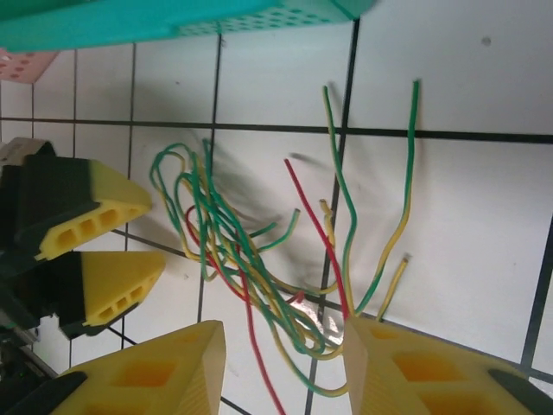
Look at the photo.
> What forward advance puts the fingertips level with the teal basket at (33,25) in centimetres?
Looks like 11.5 centimetres.
> How far would the fingers have to move in a straight line to touch the pink basket at (23,68) in centimetres?
The pink basket at (23,68) is 42.7 centimetres away.
> Shift the hand to face the teal basket at (33,25): how much over and up or down in centimetres?
About 11.8 centimetres to the left and 7.9 centimetres up.
